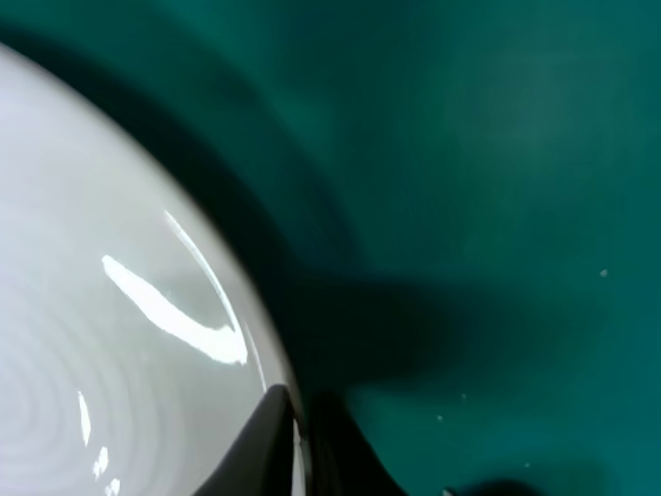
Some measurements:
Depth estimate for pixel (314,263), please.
9.7 centimeters

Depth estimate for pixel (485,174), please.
8.8 centimeters

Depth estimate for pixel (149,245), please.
9.9 centimeters

